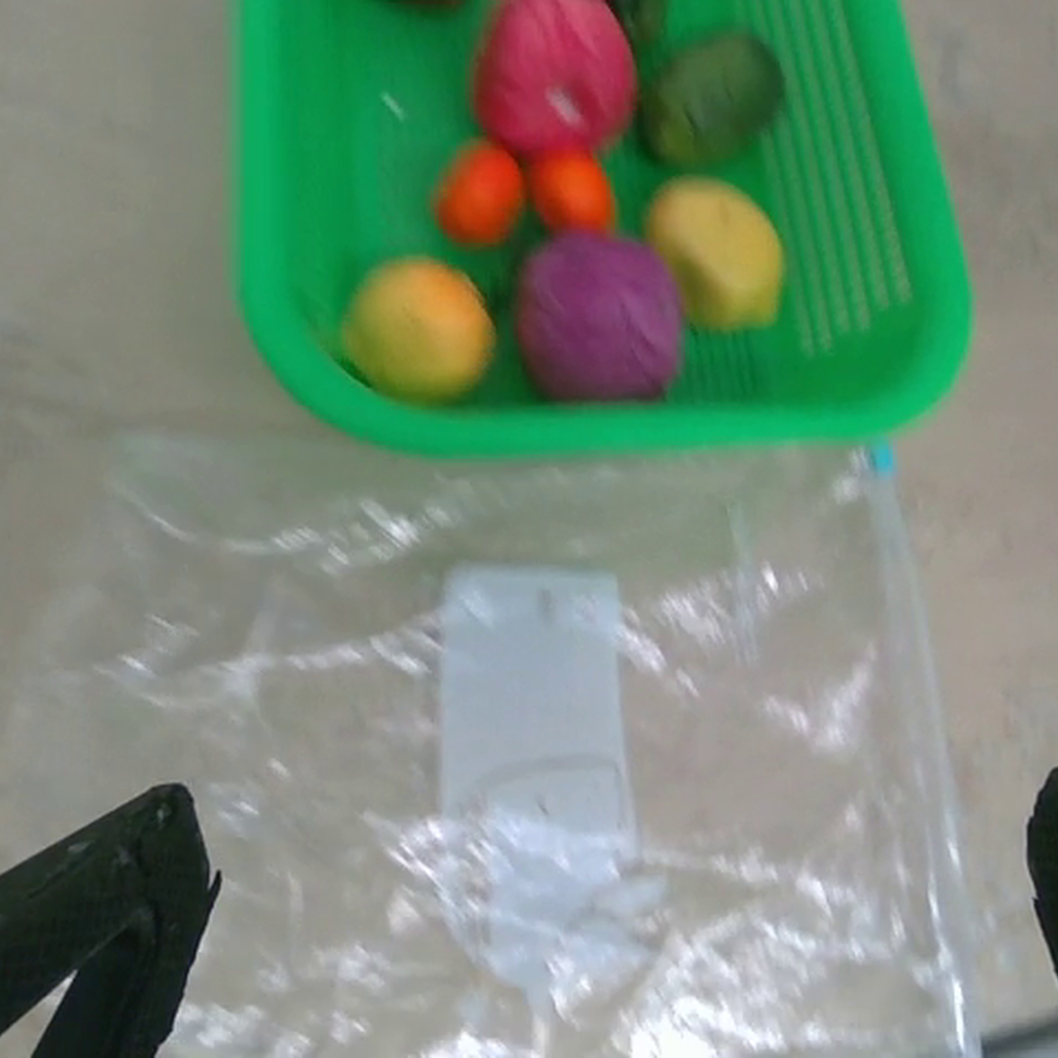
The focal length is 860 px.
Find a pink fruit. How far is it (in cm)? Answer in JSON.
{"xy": [554, 78], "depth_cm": 35.5}
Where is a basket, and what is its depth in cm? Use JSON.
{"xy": [353, 87], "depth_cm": 39.2}
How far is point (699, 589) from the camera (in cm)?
37.2
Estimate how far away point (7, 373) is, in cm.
33.1
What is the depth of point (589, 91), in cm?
36.2
